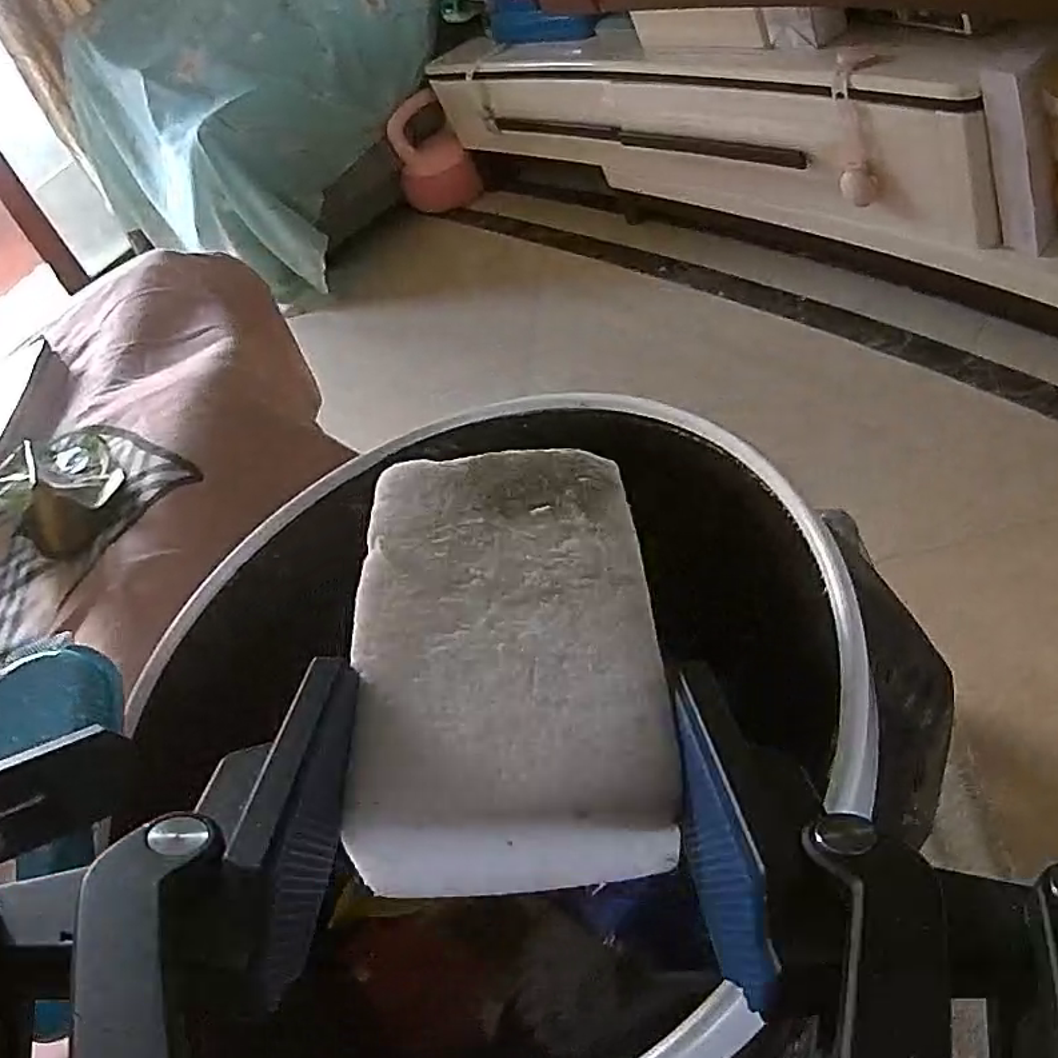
1. What's the actual width across the chunky white foam block? (in mm) No need to be exact. Spell it out.
forty-four millimetres
2. So how far away from us is the chunky white foam block in this picture? (in mm) No need to be exact. Spell it out.
one hundred seventeen millimetres
